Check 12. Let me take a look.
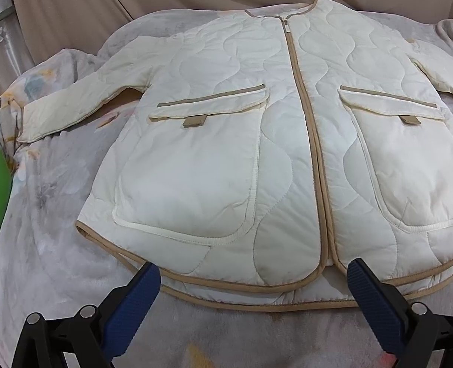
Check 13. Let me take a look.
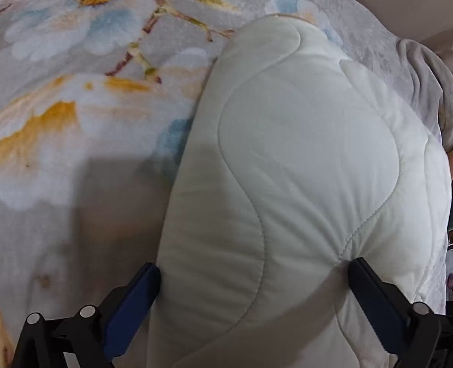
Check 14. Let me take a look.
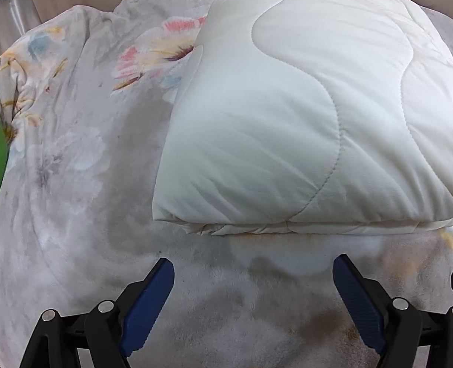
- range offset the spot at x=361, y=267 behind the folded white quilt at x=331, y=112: 51 millimetres
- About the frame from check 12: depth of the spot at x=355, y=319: 133 millimetres
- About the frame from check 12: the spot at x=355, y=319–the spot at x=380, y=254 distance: 56 millimetres
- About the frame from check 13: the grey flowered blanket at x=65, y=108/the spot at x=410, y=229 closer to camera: the spot at x=410, y=229
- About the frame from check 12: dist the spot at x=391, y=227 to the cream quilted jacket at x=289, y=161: 107 millimetres
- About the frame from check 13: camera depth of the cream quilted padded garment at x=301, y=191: 107 millimetres
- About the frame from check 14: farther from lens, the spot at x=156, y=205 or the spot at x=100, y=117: the spot at x=100, y=117
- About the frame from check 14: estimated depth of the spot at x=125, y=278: 170 millimetres
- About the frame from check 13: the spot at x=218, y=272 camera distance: 99 millimetres
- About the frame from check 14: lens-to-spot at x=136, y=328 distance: 69 millimetres
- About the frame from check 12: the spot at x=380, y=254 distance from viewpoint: 139 millimetres
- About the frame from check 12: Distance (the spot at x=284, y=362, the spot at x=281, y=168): 164 millimetres
